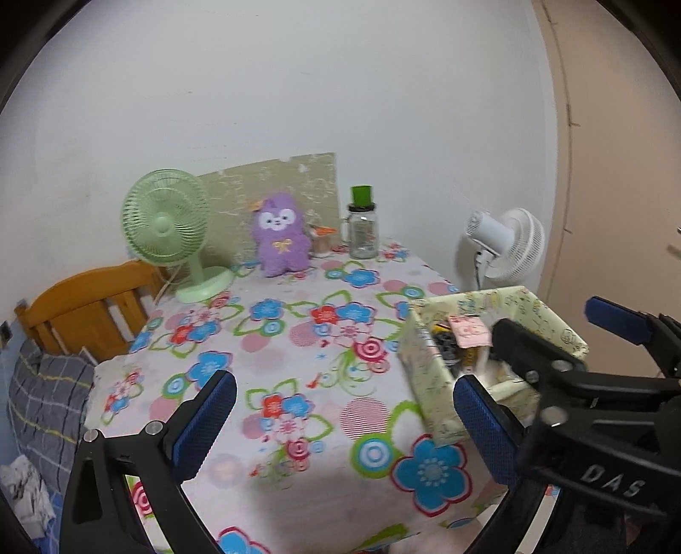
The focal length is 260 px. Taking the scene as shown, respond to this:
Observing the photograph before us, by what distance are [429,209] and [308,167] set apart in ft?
1.364

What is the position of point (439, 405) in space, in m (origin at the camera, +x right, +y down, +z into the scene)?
(0.091, 0.102, 0.222)

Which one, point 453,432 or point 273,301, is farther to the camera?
point 273,301

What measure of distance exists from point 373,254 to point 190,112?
0.650 meters

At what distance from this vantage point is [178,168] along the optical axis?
1.806 ft

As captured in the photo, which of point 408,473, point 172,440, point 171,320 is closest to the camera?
point 172,440

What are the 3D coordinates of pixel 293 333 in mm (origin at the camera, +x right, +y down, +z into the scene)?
(-84, 60, 436)

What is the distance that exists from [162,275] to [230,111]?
0.510 metres

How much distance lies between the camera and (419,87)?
0.591 metres

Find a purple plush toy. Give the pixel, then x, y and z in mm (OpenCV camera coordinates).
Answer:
(281,239), at (-150, -142, 613)

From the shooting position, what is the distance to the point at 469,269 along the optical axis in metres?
0.972

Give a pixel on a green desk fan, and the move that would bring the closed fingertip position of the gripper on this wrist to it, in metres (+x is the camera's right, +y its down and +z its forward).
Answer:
[168,226], offset (-0.347, -0.177, 0.293)

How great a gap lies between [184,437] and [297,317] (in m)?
0.414

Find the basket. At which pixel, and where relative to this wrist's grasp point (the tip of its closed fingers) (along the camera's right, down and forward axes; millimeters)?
(422, 375), offset (84, 48, 133)

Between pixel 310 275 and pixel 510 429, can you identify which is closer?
pixel 510 429

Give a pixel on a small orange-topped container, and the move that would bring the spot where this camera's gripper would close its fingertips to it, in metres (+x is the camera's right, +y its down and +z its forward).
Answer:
[322, 239], offset (-0.054, -0.190, 0.552)

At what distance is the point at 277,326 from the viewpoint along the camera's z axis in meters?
0.456

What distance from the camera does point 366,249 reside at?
66.4 centimetres

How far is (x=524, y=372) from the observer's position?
79 mm

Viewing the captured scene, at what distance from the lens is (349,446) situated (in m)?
0.254

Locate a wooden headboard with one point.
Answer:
[85, 307]

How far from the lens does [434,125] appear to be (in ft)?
2.183

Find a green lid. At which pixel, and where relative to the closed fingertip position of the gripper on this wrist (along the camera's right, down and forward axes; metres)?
[361,196], offset (0.046, -0.282, 0.475)
